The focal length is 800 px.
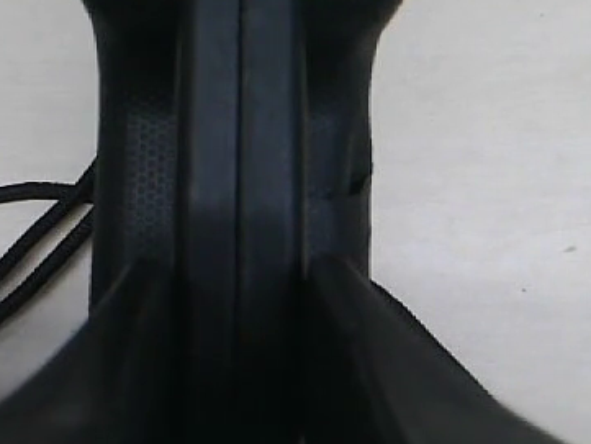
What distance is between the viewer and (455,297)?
351mm

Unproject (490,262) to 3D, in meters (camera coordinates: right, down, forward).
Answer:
(0.081, 0.016, 0.354)

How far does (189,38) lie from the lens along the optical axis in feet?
0.394

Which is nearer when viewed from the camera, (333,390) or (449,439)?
(449,439)

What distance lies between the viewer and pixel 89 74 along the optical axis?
0.343 meters

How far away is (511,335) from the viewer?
352 mm

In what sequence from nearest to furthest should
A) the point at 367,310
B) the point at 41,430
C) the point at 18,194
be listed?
the point at 41,430, the point at 367,310, the point at 18,194

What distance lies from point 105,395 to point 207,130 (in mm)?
50

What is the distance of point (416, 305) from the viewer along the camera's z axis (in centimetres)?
35.0

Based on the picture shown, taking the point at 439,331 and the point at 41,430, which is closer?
the point at 41,430

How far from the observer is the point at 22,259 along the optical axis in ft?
1.083

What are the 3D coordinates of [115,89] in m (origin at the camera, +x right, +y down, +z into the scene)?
(-0.033, -0.024, 0.144)

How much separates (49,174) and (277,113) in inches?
9.42

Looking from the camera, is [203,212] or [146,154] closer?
[203,212]

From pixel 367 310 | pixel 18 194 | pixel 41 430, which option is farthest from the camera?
pixel 18 194

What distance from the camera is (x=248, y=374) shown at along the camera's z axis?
4.66 inches

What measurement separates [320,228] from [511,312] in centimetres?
22.1

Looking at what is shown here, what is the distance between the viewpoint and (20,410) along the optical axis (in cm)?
7.6

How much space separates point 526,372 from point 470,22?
15.1 cm

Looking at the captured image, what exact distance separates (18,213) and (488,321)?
20.1 centimetres

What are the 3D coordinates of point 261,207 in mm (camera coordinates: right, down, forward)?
(-5, -2, 119)

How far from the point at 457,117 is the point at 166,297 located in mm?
272

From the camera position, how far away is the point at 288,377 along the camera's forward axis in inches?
4.71
